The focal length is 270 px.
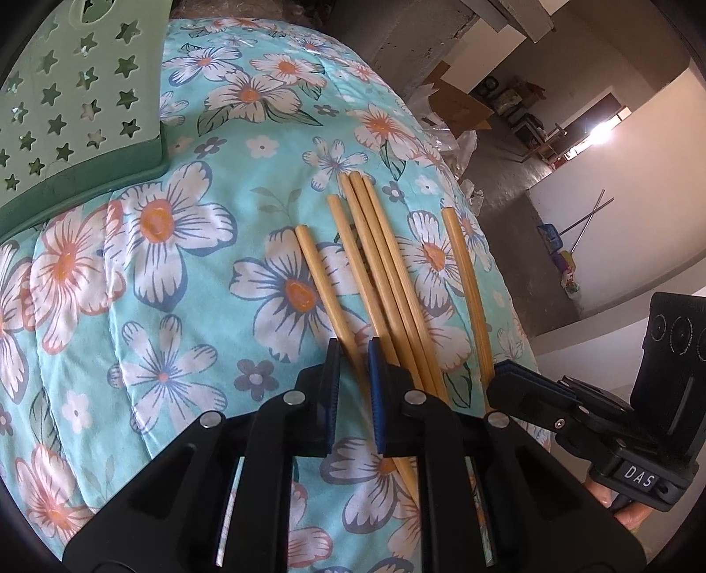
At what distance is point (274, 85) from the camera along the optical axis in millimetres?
161

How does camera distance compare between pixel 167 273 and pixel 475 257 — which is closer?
pixel 167 273

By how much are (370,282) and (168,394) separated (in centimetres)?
10.8

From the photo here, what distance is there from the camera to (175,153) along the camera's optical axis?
0.362 ft

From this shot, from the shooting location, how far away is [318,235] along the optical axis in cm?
13.4

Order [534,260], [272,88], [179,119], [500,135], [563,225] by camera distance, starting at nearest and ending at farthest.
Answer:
[179,119] → [272,88] → [534,260] → [563,225] → [500,135]

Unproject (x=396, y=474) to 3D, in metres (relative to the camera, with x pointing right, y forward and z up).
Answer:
(0.021, 0.109, -0.097)

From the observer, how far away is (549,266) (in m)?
1.68

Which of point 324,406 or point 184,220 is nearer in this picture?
point 324,406

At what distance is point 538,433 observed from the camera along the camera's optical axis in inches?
6.42

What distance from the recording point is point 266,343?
104 mm

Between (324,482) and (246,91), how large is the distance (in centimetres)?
23.7

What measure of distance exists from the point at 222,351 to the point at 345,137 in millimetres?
152

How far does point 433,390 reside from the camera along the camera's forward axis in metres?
0.13

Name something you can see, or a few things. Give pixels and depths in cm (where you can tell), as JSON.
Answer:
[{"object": "green holder", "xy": [65, 100]}, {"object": "flowered quilt", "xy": [186, 273], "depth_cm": 9.6}]

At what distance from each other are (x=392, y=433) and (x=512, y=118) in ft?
15.04

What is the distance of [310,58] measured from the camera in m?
0.20

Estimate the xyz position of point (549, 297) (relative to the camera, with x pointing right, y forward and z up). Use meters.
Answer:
(1.312, 1.488, -0.116)
